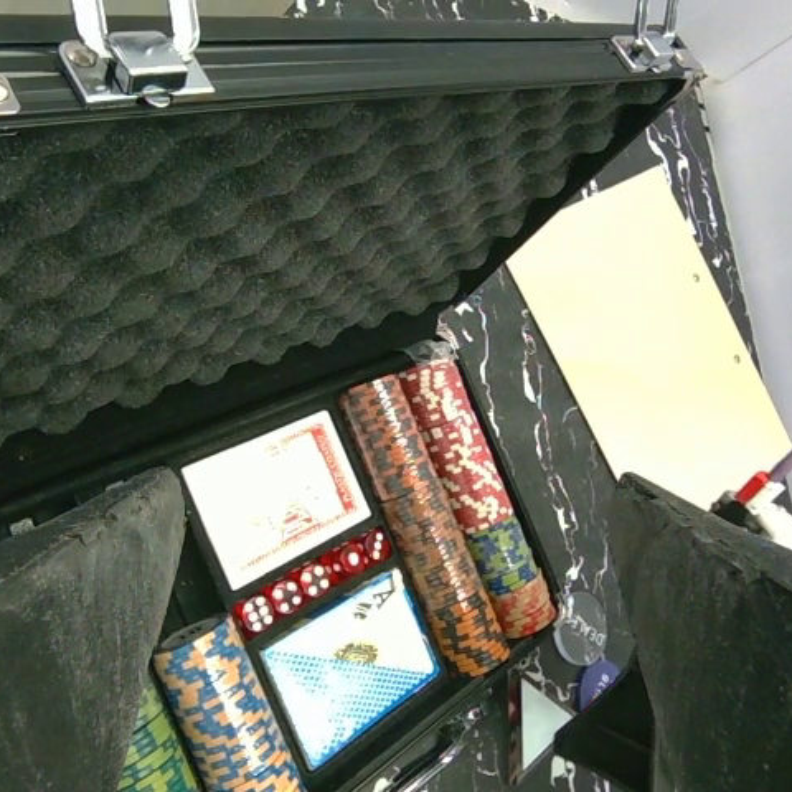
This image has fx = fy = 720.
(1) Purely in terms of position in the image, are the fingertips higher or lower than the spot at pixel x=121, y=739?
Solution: The fingertips are higher in the image.
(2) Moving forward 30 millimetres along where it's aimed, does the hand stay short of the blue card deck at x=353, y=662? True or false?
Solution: True
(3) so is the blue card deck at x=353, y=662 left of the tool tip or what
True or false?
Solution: True
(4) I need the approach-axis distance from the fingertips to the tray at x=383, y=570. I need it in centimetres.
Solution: That'd be 10.2 centimetres.
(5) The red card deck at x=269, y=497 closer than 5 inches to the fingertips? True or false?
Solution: False
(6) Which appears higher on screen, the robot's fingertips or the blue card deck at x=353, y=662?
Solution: The robot's fingertips are higher in the picture.
